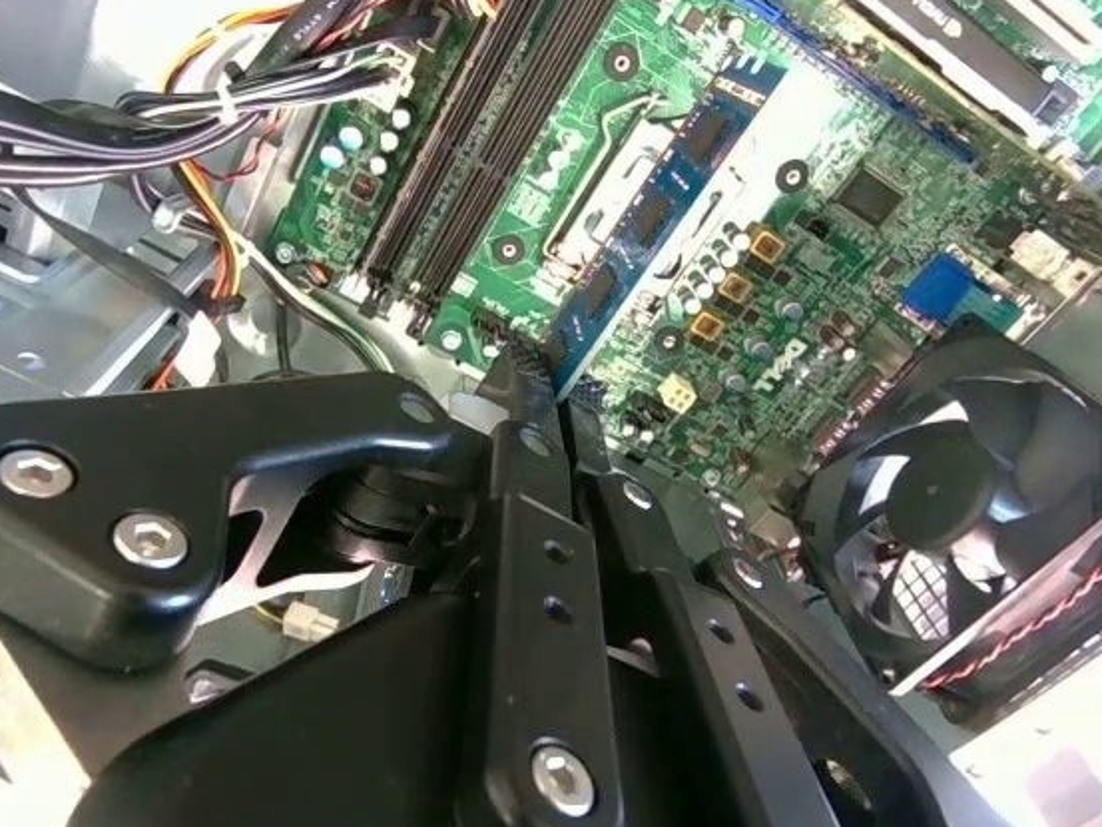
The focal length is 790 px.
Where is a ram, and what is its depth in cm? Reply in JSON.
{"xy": [622, 275], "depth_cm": 15.8}
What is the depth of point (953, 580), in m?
0.226
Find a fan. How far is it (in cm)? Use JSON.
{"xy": [959, 503], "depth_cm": 22.8}
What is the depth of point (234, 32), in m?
0.255
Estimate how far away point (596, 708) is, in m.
0.072
